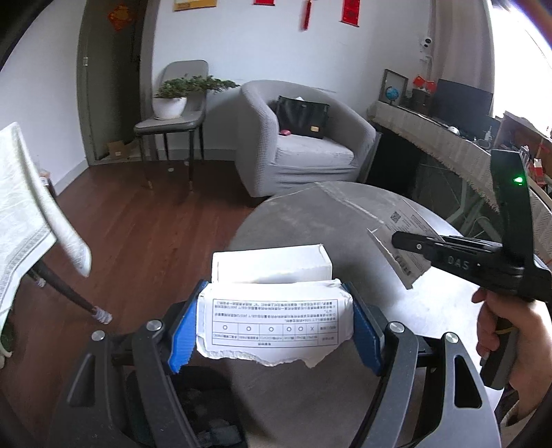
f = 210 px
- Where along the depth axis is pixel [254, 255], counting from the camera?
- 5.2in
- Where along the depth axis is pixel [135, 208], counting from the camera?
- 41.1in
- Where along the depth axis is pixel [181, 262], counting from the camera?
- 32.2in
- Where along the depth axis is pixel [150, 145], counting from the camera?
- 57.0in
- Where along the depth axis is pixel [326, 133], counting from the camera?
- 48.2in
